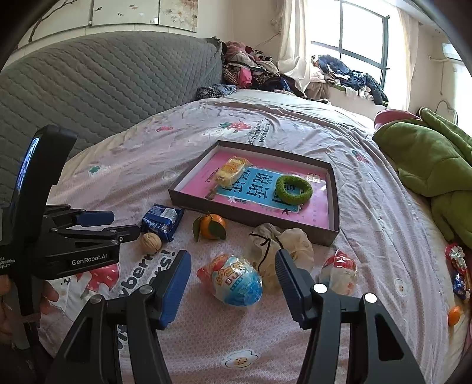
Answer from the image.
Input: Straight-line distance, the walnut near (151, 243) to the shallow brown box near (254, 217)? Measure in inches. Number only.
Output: 6.2
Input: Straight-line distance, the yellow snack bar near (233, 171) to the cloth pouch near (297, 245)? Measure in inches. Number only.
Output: 8.1
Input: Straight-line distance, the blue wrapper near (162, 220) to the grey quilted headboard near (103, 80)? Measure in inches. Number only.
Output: 30.4
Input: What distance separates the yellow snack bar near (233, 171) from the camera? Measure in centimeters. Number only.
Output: 35.5
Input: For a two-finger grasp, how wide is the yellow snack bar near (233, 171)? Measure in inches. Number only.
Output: 1.7
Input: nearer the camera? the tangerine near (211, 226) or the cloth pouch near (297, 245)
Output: cloth pouch
